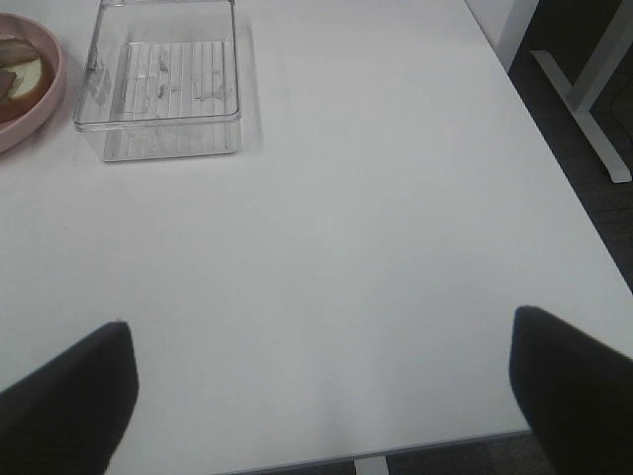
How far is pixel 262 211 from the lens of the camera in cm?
41.0

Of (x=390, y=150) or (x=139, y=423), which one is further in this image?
(x=390, y=150)

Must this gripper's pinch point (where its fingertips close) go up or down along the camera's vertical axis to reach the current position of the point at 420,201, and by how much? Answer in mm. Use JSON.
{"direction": "up", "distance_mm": 48}

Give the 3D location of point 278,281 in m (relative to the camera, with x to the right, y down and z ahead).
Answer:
(-0.029, 0.046, 0.373)

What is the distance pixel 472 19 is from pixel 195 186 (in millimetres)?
384

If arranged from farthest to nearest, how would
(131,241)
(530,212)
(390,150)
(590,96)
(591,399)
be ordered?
(590,96)
(390,150)
(530,212)
(131,241)
(591,399)

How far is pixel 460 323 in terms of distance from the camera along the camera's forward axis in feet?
1.178

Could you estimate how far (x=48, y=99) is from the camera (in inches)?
17.49

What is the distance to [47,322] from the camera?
1.144ft

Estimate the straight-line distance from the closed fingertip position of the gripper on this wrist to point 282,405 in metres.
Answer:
0.221

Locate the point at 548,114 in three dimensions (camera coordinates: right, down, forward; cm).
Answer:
(69.1, -31.6, 148.8)

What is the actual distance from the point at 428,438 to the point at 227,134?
0.281 metres

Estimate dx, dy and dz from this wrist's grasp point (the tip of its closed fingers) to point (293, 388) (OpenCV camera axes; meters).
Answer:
(-0.016, 0.080, 0.208)

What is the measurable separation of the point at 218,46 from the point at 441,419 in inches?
16.76

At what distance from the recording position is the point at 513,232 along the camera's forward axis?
0.407 metres

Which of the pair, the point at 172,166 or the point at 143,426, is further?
the point at 172,166

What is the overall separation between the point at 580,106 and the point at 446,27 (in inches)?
41.36

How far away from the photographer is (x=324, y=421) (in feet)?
1.042

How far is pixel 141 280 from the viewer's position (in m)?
0.370

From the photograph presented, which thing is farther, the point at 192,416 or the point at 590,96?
the point at 590,96

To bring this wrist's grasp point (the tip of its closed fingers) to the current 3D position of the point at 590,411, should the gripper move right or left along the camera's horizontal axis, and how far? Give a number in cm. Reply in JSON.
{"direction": "right", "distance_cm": 4.9}

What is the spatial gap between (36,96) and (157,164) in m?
0.135

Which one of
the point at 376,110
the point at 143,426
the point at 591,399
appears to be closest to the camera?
the point at 591,399

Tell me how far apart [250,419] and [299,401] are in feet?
0.107

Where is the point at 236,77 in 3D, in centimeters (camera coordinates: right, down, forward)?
(-7.0, -12.6, 43.8)

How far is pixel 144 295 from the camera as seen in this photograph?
1.191 ft

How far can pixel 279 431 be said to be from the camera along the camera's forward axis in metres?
0.313
